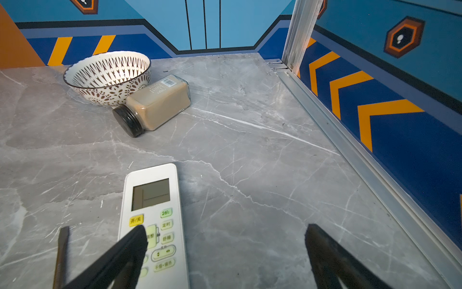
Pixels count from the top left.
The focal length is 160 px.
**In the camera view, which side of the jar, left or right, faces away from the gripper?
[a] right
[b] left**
b

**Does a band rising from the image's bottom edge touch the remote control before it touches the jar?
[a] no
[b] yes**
b

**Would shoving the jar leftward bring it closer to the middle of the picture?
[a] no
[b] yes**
a

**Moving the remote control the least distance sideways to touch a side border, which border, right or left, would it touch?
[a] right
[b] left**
b

